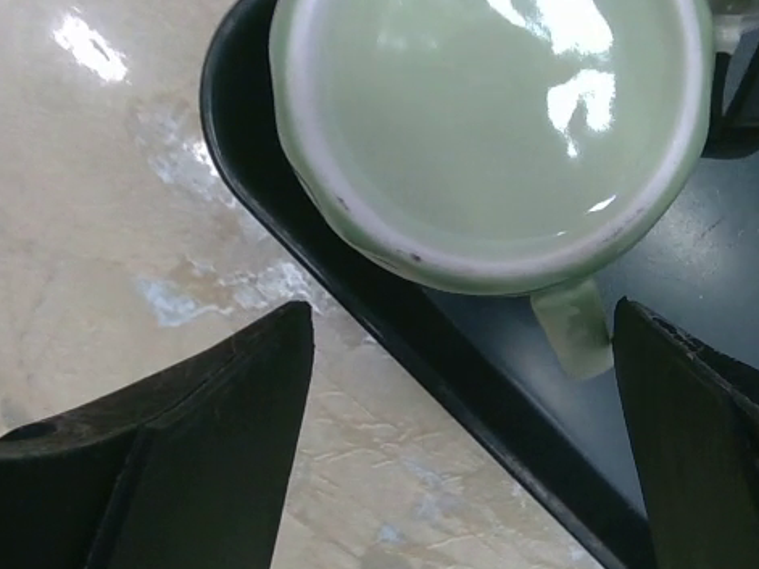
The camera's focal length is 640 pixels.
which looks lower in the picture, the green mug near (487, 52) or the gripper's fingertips the gripper's fingertips
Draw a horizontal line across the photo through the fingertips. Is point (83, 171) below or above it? above
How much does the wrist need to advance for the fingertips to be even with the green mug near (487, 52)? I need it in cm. 1.0 cm
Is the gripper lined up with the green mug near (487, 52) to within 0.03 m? no
